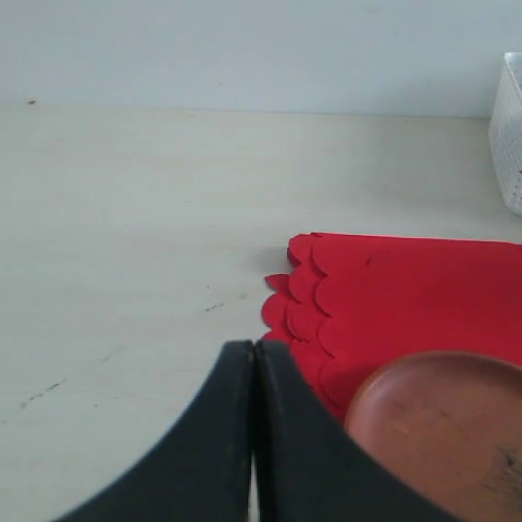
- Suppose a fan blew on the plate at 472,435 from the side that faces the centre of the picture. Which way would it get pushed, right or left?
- Right
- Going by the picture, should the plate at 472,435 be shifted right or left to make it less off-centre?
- Left
